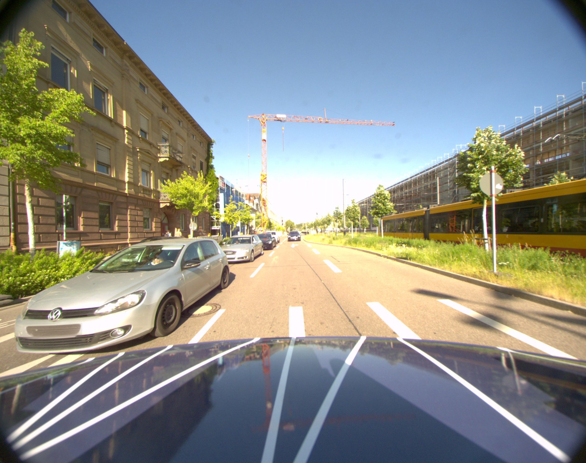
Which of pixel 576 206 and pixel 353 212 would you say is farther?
pixel 353 212

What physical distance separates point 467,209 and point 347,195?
20.7m

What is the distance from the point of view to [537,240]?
29.9 feet

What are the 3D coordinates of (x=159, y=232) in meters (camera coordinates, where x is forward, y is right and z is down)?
(18.43, -12.02, -0.09)

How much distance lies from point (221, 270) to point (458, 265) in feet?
26.5

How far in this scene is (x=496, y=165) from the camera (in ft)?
27.4

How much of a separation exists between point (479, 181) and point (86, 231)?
19.6 metres

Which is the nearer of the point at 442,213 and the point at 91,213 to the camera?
the point at 91,213

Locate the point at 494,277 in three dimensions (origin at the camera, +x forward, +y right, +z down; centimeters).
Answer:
(525, 511, 110)

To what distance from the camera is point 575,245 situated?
783 cm

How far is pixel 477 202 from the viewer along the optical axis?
8.80 metres

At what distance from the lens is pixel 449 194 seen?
190ft

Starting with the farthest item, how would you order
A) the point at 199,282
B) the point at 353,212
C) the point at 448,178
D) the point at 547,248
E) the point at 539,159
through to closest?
the point at 448,178 > the point at 539,159 > the point at 353,212 > the point at 547,248 > the point at 199,282

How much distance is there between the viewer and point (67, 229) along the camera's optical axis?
11.2 metres

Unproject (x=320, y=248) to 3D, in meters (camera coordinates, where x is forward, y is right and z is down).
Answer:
(18.49, 2.39, 1.28)

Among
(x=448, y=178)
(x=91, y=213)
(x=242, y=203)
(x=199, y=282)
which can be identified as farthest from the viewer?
(x=448, y=178)

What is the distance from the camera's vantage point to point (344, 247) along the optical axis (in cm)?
1725

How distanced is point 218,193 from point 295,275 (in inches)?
1171

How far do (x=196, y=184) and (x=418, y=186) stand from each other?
7496 centimetres

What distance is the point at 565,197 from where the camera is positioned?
817 centimetres

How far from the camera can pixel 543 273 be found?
639 centimetres

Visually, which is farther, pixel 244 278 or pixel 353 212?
pixel 353 212

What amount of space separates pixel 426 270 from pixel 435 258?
220cm
